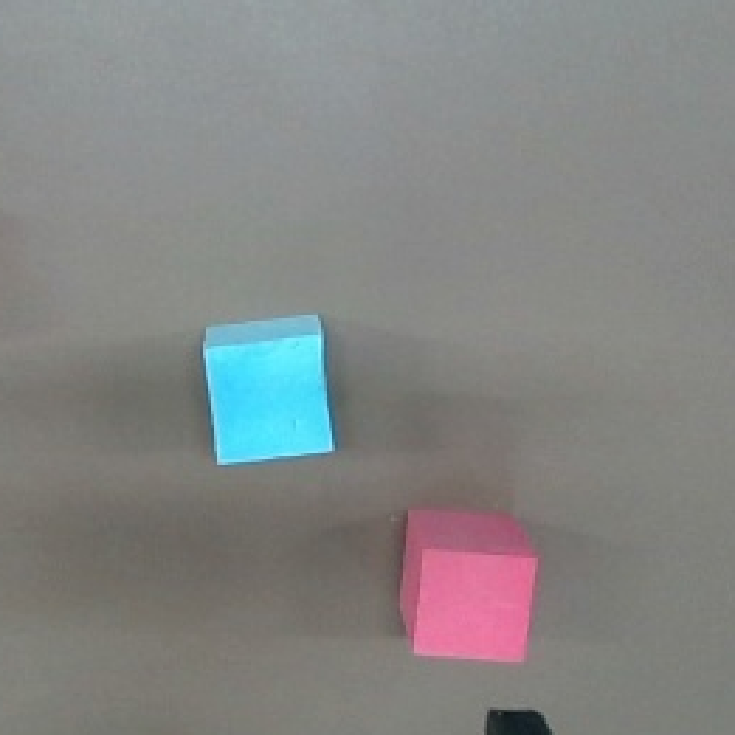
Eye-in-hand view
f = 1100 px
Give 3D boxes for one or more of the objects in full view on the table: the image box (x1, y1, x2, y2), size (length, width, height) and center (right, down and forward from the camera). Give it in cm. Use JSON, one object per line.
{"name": "blue cube", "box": [203, 315, 335, 465], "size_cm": [6.6, 5.9, 6.6], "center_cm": [-5.2, 0.7, 56.4]}
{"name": "pink cube", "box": [400, 510, 538, 662], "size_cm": [6.7, 6.5, 6.1], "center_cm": [4.7, 11.1, 60.2]}

